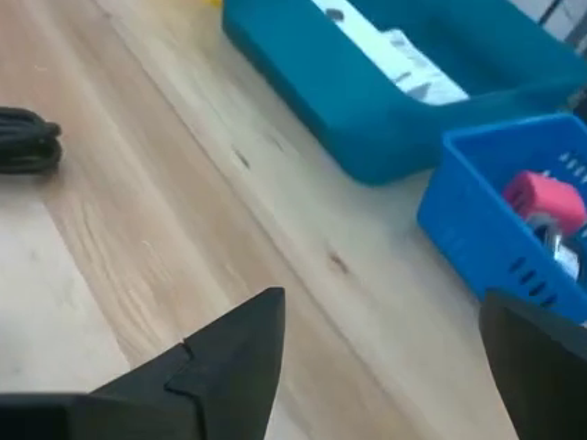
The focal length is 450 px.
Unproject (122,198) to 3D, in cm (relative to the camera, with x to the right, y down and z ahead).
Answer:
(-7.4, -0.9, 20.6)

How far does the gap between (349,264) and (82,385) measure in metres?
0.12

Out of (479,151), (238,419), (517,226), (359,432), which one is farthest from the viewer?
(479,151)

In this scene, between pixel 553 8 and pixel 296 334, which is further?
pixel 553 8

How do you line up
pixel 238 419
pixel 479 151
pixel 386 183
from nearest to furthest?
1. pixel 238 419
2. pixel 479 151
3. pixel 386 183

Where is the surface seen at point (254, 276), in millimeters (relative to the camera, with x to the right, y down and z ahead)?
(-17, 25, 200)

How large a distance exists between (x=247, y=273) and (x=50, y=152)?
0.309 feet

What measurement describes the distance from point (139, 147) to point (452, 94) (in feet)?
0.76

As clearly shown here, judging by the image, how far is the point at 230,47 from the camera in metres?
0.31

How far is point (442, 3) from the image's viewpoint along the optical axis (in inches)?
17.04

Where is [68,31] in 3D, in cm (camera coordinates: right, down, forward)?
(-12.6, -10.6, 26.9)

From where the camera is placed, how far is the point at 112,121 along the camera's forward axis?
0.769ft

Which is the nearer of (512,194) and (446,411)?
(446,411)

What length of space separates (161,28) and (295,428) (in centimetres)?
25.7

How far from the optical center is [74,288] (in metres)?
0.17

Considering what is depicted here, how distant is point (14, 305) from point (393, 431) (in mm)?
145

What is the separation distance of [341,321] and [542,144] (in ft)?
0.67

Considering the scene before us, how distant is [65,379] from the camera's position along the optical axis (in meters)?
0.15

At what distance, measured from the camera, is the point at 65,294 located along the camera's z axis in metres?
0.17

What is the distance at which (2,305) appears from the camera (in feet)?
0.53

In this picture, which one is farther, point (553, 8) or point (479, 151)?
point (553, 8)

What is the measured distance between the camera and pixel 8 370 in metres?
0.15

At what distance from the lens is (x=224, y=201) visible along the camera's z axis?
0.22m
